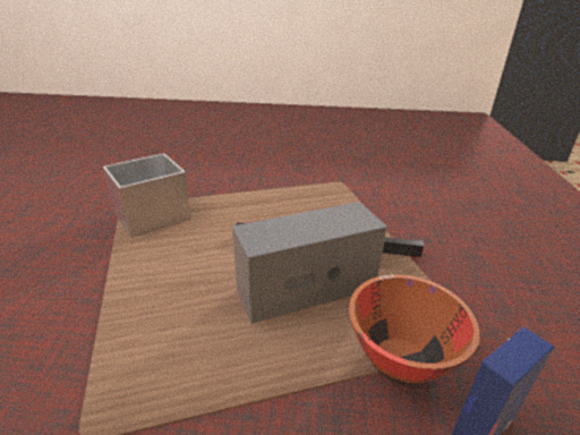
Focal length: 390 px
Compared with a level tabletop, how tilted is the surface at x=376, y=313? Approx. 63°
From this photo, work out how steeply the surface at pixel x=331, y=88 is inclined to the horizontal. Approx. 90°
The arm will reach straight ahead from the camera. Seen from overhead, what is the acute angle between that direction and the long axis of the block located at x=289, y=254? Approx. 67°
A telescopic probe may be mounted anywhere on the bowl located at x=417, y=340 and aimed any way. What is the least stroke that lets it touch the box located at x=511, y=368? Approx. 1.4 centimeters
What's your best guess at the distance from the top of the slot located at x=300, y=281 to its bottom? Approx. 0.4 centimeters
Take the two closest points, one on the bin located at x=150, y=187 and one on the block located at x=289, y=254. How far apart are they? Approx. 15.1 centimeters
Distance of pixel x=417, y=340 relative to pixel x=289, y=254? Approx. 13.2 centimeters
